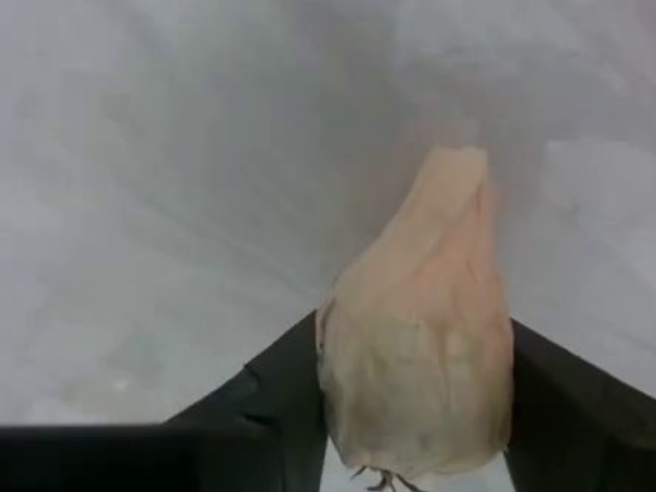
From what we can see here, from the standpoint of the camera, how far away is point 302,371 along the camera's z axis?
75mm

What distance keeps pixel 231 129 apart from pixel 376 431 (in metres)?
0.07

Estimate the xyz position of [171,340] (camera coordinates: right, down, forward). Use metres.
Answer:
(-0.040, 0.024, 0.125)

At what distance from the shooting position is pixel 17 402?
0.13m

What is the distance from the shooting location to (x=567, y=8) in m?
0.09

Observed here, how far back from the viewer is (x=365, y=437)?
0.08m

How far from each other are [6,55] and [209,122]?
3.8 centimetres

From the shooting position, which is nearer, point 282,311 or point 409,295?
point 409,295

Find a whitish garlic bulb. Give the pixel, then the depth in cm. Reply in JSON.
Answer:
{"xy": [421, 346], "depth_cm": 7.8}

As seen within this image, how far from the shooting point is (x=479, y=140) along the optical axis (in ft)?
0.34

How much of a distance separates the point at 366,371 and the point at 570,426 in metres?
0.03

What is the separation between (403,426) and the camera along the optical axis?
79mm

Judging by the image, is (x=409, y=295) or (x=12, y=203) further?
(x=12, y=203)

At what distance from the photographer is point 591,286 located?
0.403 ft

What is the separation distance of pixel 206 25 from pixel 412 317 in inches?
2.65

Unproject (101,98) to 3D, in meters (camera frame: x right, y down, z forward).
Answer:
(-0.045, -0.029, 0.099)

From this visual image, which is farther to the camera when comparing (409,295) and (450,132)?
(450,132)

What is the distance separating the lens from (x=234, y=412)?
0.06 m
